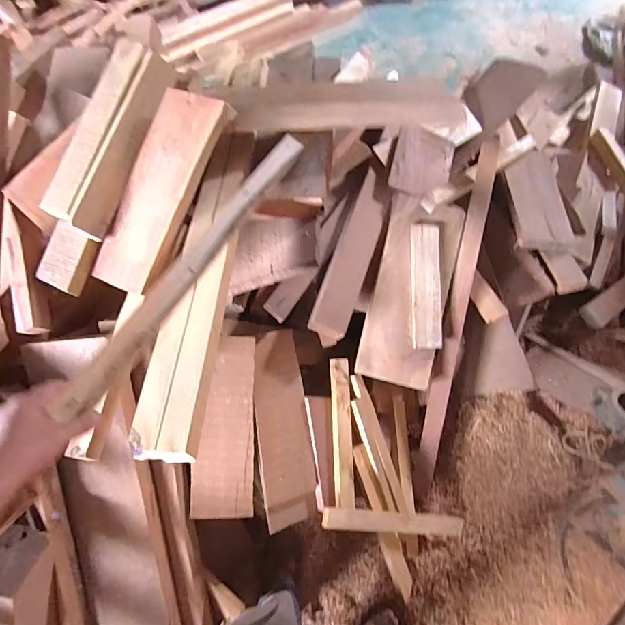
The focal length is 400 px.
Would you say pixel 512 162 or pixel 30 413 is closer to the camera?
pixel 30 413

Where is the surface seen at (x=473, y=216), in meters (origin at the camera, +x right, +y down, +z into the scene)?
(0.473, -0.278, 1.185)

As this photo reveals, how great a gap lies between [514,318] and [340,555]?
3.073 feet

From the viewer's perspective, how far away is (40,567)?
2.866 ft

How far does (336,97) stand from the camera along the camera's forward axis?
995 mm

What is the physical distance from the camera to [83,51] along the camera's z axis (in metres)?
1.428

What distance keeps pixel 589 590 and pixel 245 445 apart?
36.38 inches

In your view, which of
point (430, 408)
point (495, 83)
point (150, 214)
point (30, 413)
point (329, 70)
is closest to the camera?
point (30, 413)

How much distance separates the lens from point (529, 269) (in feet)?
4.125

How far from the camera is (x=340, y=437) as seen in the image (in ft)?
3.558

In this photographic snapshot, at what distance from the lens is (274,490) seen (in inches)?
39.77

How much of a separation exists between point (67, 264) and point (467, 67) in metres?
2.329

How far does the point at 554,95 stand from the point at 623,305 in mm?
1294

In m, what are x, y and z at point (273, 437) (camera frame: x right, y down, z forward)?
(-0.098, 0.325, 1.026)

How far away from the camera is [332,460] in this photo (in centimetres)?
106.9

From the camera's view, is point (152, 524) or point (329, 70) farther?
point (329, 70)

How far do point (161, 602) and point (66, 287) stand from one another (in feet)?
2.636

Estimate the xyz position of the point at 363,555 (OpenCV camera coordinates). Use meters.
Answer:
(0.152, 0.723, 1.153)

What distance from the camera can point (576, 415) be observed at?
1.172 meters

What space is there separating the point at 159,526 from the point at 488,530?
0.898 m

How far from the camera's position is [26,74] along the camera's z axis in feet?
4.625

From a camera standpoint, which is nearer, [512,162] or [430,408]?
[430,408]

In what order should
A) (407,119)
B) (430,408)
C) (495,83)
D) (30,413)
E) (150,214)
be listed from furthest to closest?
(495,83)
(430,408)
(407,119)
(150,214)
(30,413)
